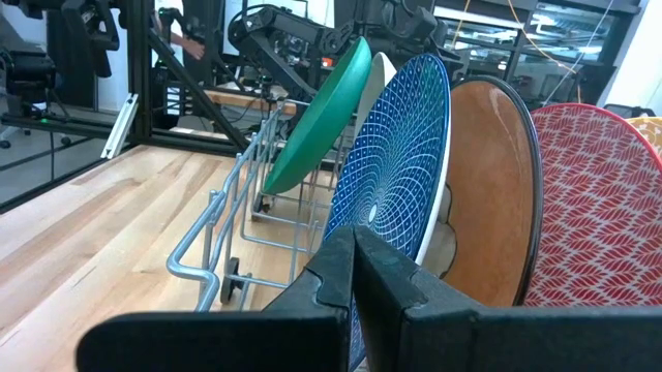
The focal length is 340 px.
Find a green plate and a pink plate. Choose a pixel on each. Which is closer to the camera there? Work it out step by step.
Green plate: at (325, 119), depth: about 37.4 cm
Pink plate: at (598, 261), depth: about 19.4 cm
Depths: 19.4 < 37.4
Closer: pink plate
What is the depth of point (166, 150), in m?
0.731
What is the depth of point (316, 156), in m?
0.394
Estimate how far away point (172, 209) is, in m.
0.486
